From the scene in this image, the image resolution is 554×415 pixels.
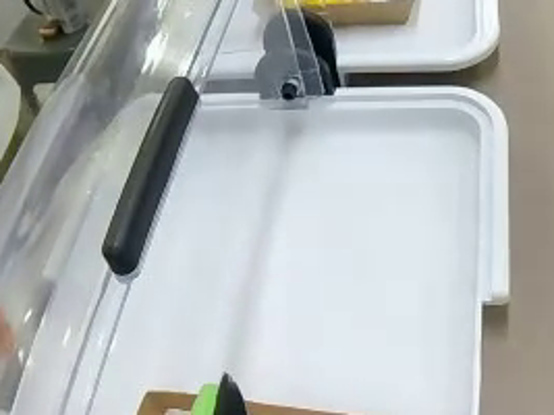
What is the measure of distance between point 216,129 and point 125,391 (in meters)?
0.22

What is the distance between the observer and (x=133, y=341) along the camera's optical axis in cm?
47.7

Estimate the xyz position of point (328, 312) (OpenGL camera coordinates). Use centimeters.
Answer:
(3.1, -6.4, -45.9)

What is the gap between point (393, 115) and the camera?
0.54 m

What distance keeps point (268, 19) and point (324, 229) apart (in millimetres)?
149

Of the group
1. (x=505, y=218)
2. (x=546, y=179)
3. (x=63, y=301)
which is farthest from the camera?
(x=546, y=179)

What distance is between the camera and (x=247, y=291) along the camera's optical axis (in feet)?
1.58

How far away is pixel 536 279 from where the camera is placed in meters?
0.45

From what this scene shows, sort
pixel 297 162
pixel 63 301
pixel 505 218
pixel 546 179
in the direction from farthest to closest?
pixel 297 162 → pixel 546 179 → pixel 505 218 → pixel 63 301

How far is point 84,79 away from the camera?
13.98 inches

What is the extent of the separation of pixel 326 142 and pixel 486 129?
0.12 m

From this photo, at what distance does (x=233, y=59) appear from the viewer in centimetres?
61.1

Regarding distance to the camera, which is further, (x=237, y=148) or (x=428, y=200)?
(x=237, y=148)

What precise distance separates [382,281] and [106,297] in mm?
235

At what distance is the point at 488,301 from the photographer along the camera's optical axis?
417 millimetres

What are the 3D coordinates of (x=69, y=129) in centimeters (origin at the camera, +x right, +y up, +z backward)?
(-9.4, 3.4, -33.1)

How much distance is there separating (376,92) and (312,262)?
14.0 centimetres

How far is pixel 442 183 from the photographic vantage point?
19.66 inches

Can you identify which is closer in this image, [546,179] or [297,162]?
[546,179]

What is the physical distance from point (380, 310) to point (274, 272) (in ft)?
0.25

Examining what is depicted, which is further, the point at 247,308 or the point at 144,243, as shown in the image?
the point at 247,308

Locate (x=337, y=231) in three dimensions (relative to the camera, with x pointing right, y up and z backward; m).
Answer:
(0.039, -0.016, -0.497)

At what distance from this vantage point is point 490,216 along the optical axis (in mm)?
451
